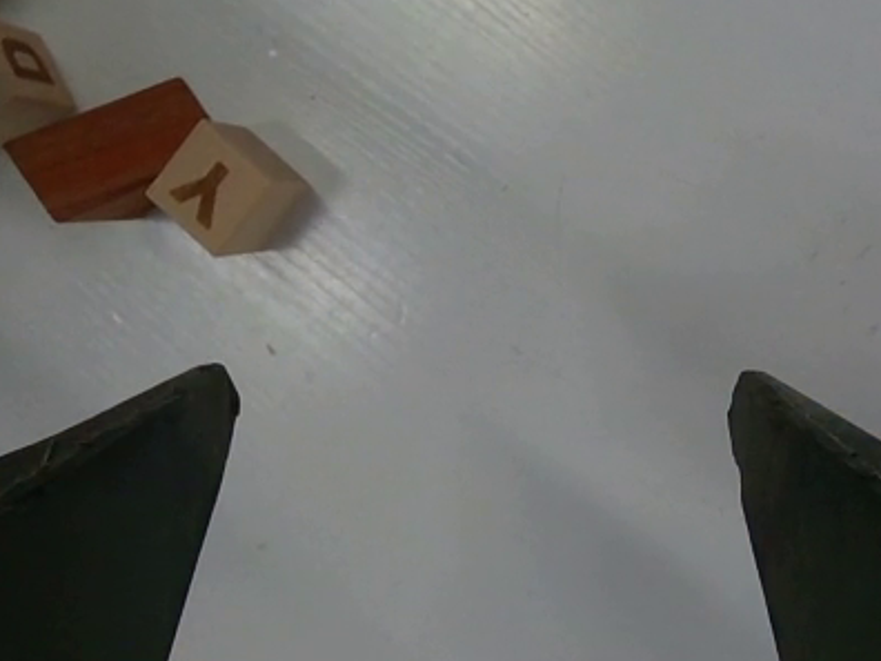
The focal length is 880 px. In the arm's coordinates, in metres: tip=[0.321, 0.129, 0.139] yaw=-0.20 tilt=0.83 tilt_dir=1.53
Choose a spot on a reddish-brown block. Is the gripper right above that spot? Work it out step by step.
Reddish-brown block: at (94, 163)
Where the gripper would land: (565, 314)
Error right in the image ≈ -0.141 m
Error up in the image ≈ 0.046 m
Image right, in the arm's axes = (cos(yaw), sin(yaw)) = (cos(-0.20), sin(-0.20)) = (0.980, -0.199)
Image up, in the arm's axes = (-sin(yaw), cos(yaw)) = (0.199, 0.980)
Move = error right · image right + error up · image up = -0.141 · (0.980, -0.199) + 0.046 · (0.199, 0.980) = (-0.129, 0.073) m
Target = tip + move = (0.321, 0.129) + (-0.129, 0.073) = (0.192, 0.202) m
Distance to move = √((-0.129)² + 0.073²) = 0.148 m
Lined up (within 0.02 m)? 0.148 ≥ 0.02, so no
